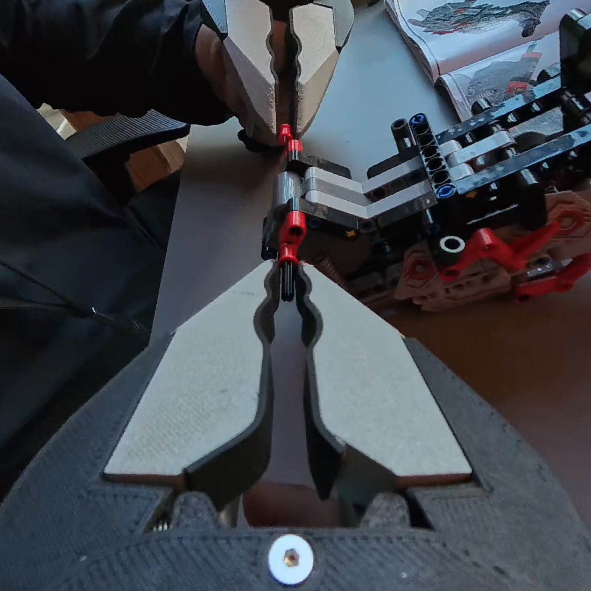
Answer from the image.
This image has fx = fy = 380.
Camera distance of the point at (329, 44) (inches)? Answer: 8.2 in
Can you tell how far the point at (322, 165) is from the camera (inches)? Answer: 6.4 in
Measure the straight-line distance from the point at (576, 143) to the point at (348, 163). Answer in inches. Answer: 7.1 in
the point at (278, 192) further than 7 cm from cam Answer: yes
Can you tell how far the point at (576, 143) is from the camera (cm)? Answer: 12.5 cm
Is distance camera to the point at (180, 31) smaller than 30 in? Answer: yes
